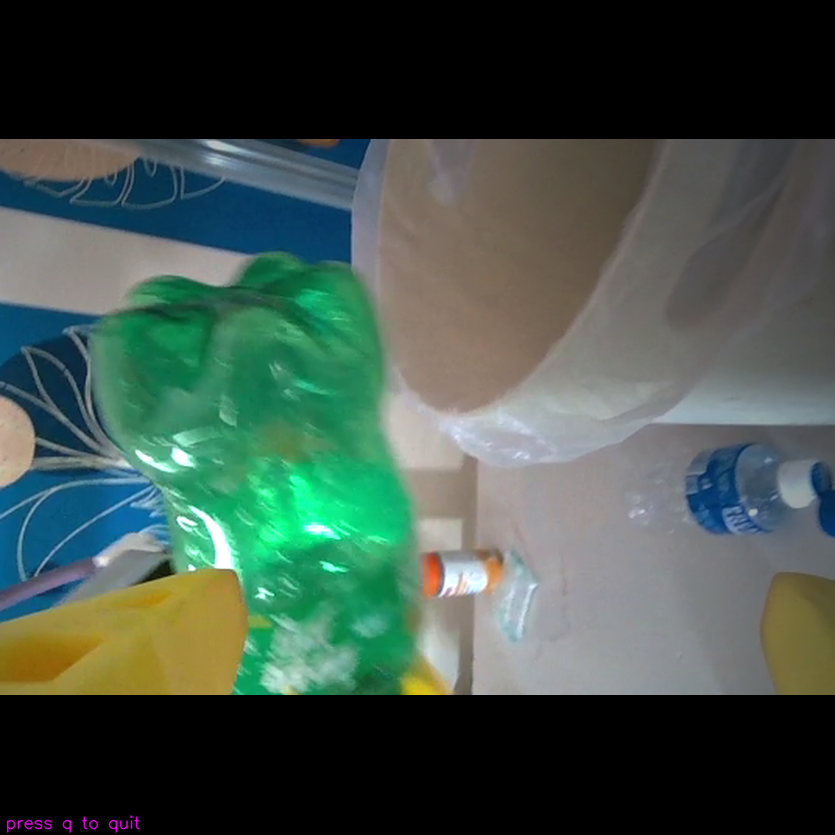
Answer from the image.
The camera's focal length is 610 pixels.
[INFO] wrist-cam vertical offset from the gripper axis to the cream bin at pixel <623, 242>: 29mm up
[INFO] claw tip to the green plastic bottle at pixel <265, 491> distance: 65mm
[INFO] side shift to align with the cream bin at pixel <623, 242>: 34mm to the right
